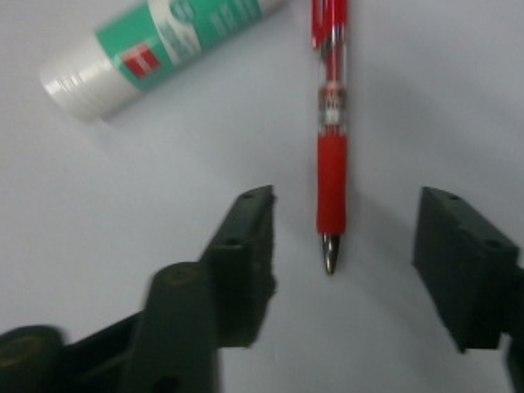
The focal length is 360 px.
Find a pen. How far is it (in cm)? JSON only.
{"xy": [333, 66], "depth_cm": 14.2}
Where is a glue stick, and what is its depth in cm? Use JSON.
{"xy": [133, 53], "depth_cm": 12.6}
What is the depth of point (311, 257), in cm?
14.6
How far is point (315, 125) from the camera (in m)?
0.147
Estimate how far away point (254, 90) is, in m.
0.148
